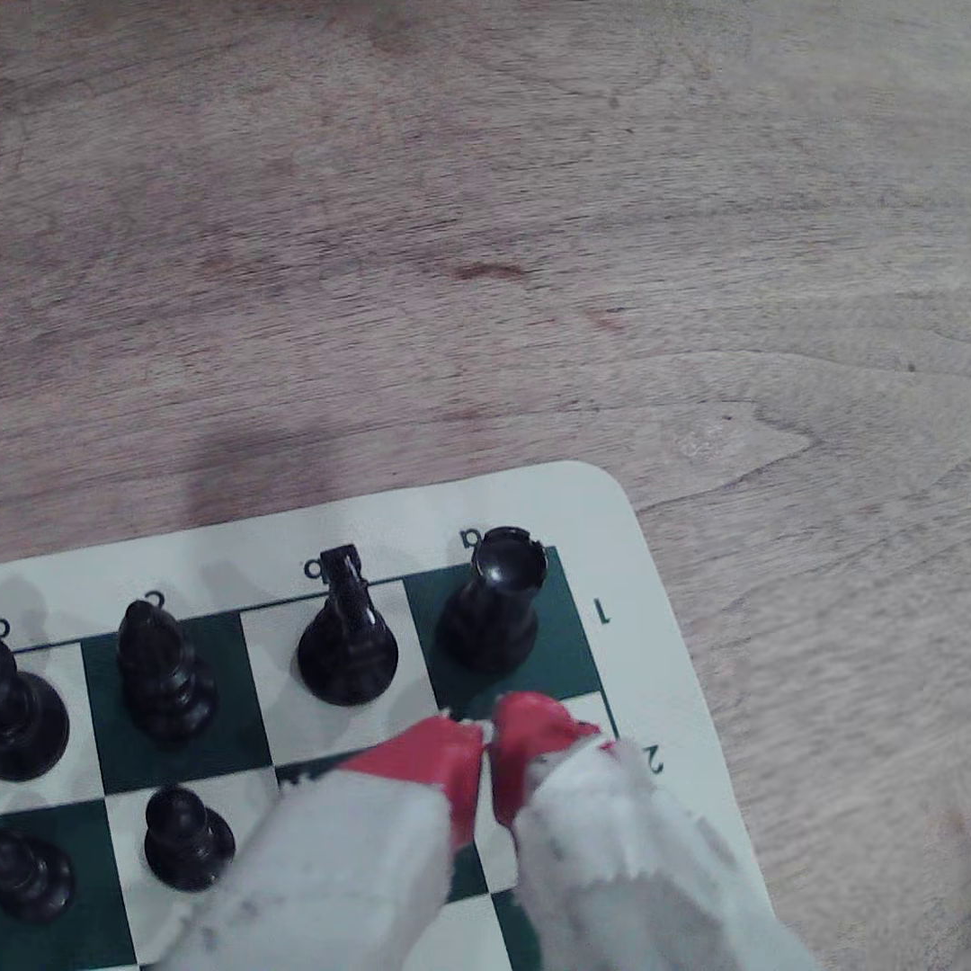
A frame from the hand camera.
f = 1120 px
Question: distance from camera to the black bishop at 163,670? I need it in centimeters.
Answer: 21.2 centimeters.

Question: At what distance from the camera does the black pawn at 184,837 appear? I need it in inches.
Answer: 7.8 inches.

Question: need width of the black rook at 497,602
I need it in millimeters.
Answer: 18 millimeters.

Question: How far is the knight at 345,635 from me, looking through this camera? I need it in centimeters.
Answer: 22.9 centimeters.

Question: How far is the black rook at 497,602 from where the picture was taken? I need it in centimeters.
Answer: 22.9 centimeters.

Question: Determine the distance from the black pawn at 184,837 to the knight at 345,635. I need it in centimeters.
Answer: 5.6 centimeters.

